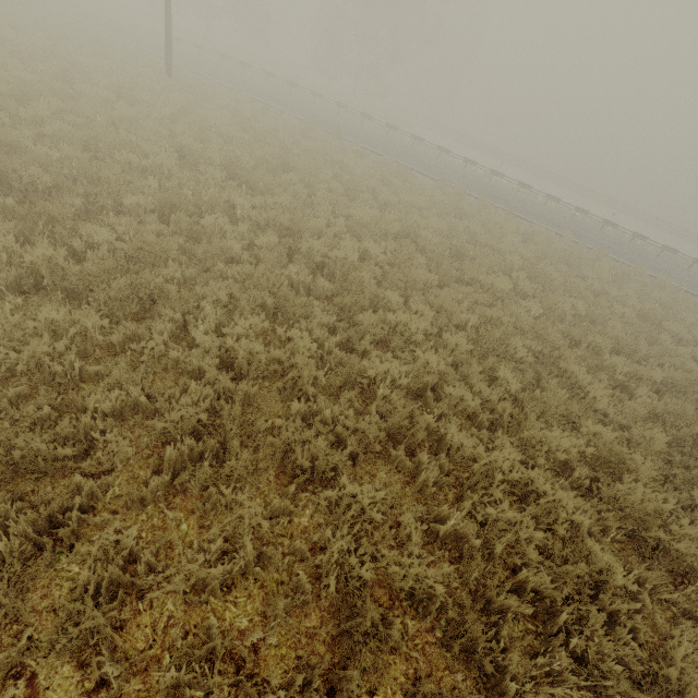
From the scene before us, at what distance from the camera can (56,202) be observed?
4.93 metres

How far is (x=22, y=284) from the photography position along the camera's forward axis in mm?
4293

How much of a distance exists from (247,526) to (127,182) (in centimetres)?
682

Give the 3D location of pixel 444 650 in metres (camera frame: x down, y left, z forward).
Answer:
(2.36, -0.75, 2.73)

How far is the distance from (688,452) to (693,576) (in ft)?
7.84

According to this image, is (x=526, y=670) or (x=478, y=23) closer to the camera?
(x=526, y=670)

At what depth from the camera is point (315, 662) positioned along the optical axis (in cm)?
249

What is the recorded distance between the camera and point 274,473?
12.1 ft

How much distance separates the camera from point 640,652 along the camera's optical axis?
125 inches

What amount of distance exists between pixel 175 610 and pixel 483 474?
3.64 metres

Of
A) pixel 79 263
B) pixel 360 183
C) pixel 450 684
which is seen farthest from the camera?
pixel 360 183

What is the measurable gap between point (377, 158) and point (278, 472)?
18528mm

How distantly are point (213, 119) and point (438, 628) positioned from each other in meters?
14.6

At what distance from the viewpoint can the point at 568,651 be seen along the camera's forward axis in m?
3.09

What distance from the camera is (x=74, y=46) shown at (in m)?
14.8

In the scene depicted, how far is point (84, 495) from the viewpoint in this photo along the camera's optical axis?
2.86 meters

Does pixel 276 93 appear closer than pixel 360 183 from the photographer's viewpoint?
No

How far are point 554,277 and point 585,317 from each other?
1749mm

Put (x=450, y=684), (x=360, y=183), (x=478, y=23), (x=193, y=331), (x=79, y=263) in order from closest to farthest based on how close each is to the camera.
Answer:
(x=450, y=684) < (x=193, y=331) < (x=79, y=263) < (x=360, y=183) < (x=478, y=23)

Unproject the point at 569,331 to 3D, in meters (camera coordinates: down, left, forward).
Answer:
(-0.45, -5.53, 8.73)

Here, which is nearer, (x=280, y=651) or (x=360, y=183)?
(x=280, y=651)
